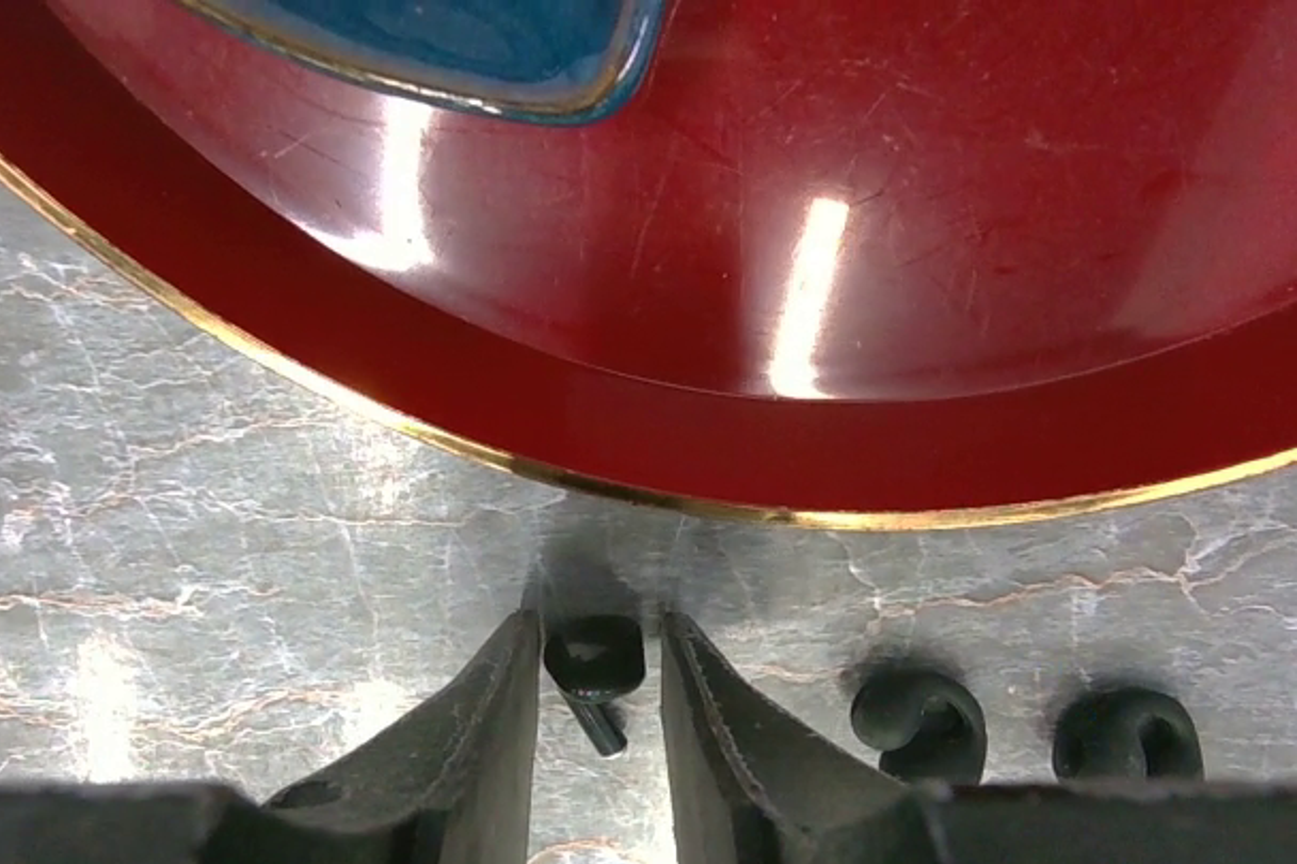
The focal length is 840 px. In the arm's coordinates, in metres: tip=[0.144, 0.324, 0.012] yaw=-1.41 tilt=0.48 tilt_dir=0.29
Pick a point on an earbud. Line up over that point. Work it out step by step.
Earbud: at (589, 660)
Where the gripper would land: (599, 630)
Offset right in the picture ≈ -0.002 m
Offset up in the picture ≈ -0.004 m
Picture right, in the arm's axes = (cos(yaw), sin(yaw)) = (cos(-1.41), sin(-1.41)) = (0.160, -0.987)
Picture up, in the arm's axes = (-sin(yaw), cos(yaw)) = (0.987, 0.160)
Move = offset right × picture right + offset up × picture up = -0.002 × (0.160, -0.987) + (-0.004) × (0.987, 0.160) = (-0.004, 0.001) m
Target = tip + move = (0.144, 0.324) + (-0.004, 0.001) = (0.140, 0.325) m
Length of the move = √((-0.004)² + 0.001²) = 0.004 m
Lined up before the move (within 0.02 m)? 0.004 < 0.02, so yes
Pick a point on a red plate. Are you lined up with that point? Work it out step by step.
Red plate: at (892, 321)
Where the gripper would land: (599, 630)
Offset right in the picture ≈ 0.044 m
Offset up in the picture ≈ 0.056 m
Picture right, in the arm's axes = (cos(yaw), sin(yaw)) = (cos(-1.41), sin(-1.41)) = (0.160, -0.987)
Picture up, in the arm's axes = (-sin(yaw), cos(yaw)) = (0.987, 0.160)
Move = offset right × picture right + offset up × picture up = 0.044 × (0.160, -0.987) + 0.056 × (0.987, 0.160) = (0.062, -0.034) m
Target = tip + move = (0.144, 0.324) + (0.062, -0.034) = (0.206, 0.290) m
Length of the move = √(0.062² + (-0.034)²) = 0.071 m
Lined up (within 0.02 m)? 0.071 ≥ 0.02, so no
